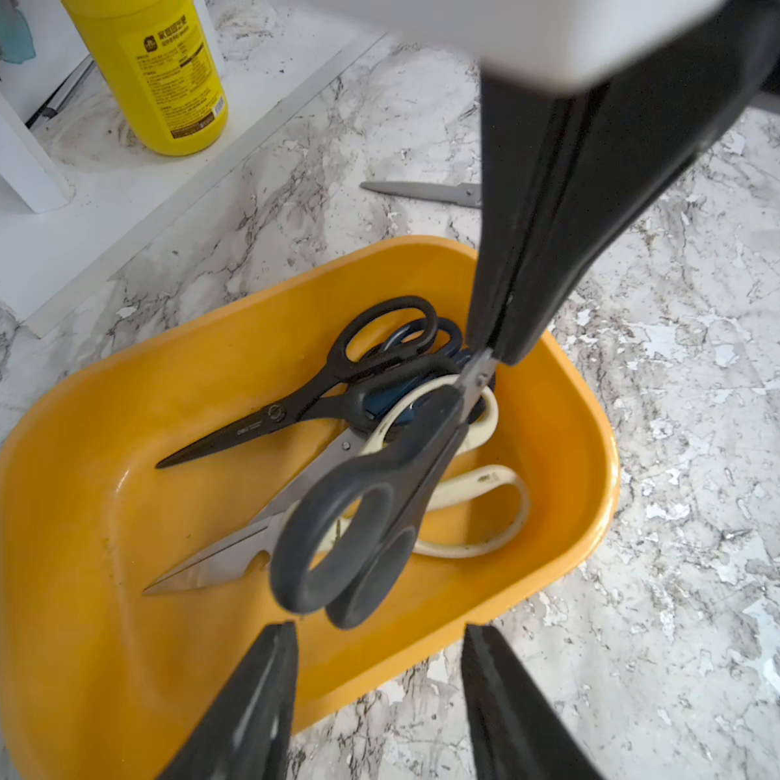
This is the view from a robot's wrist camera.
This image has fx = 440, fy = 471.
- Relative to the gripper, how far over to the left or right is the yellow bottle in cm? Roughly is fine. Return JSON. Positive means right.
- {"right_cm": -14}
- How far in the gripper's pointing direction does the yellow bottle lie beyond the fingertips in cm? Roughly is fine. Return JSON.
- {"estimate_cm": 27}
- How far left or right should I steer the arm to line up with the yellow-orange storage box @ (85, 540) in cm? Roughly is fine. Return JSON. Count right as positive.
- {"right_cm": -14}
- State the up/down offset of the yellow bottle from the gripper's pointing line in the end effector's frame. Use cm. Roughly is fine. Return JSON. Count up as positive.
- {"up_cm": 13}
